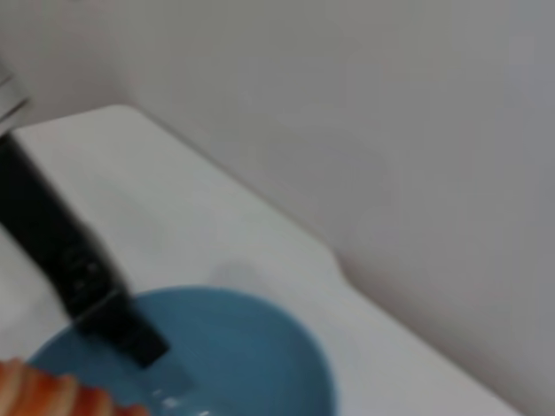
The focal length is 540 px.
**What's the distance to pixel (311, 292) from the camera position (mm)?**
473mm

**I wonder if pixel (98, 88) is further away from the camera than pixel (502, 338).**
Yes

**distance camera pixel (542, 138)
(Unit: mm)**
335mm

